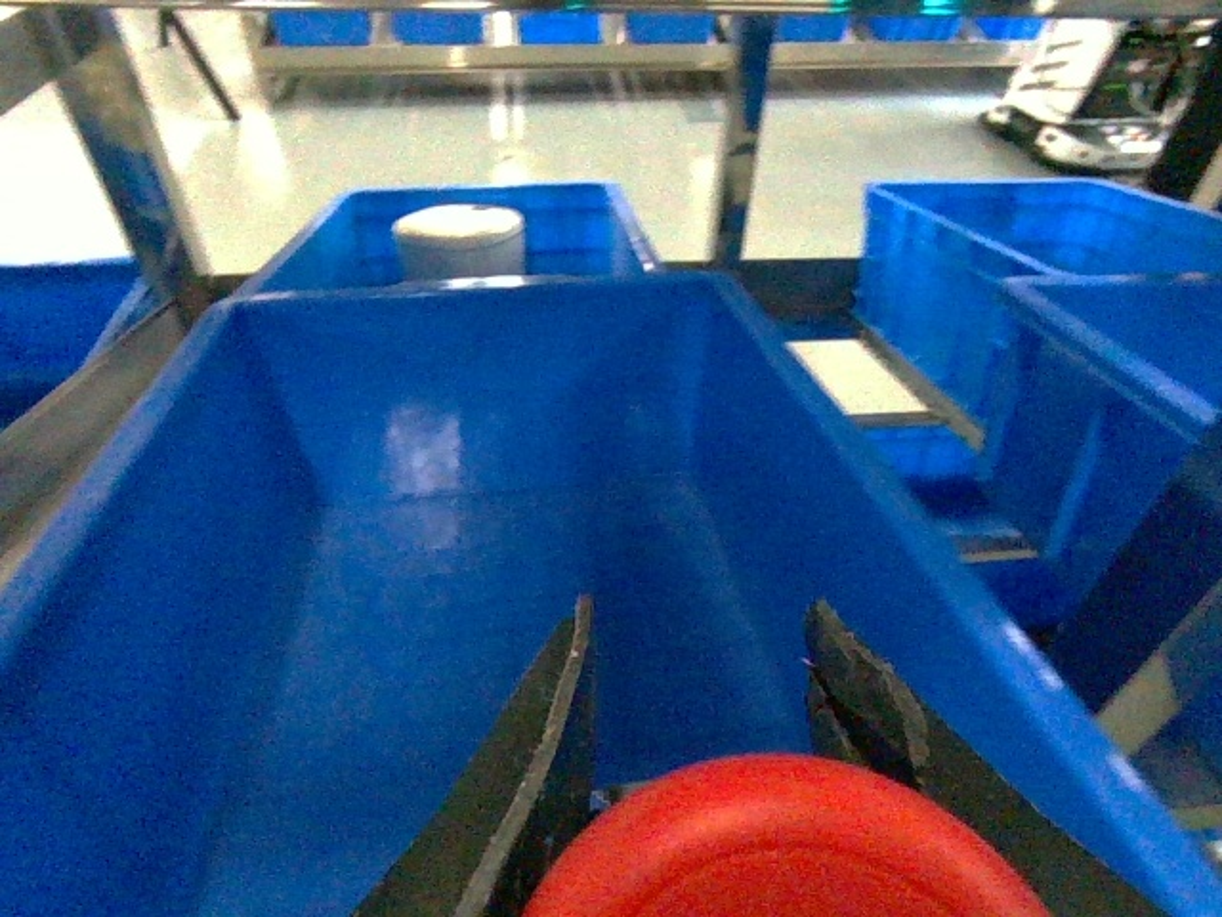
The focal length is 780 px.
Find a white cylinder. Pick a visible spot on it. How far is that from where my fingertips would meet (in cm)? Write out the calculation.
Where the fingertips would meet: pixel (694, 651), depth ≈ 10.0 cm
White cylinder: pixel (457, 239), depth ≈ 82.7 cm
Ahead = object depth - fingertip depth = 82.7 - 10.0 = 72.7 cm
Right of the fingertips ≈ -19.0 cm
Down from the fingertips ≈ -27.6 cm
Total distance = √(ahead² + right² + down²) = √(72.7² + (-19.0)² + (-27.6)²) = 80.1 cm
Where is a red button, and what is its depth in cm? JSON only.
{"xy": [783, 839], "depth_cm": 6.2}
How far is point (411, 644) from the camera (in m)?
0.498
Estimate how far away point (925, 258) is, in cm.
83.7
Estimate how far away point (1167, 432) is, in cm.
43.1
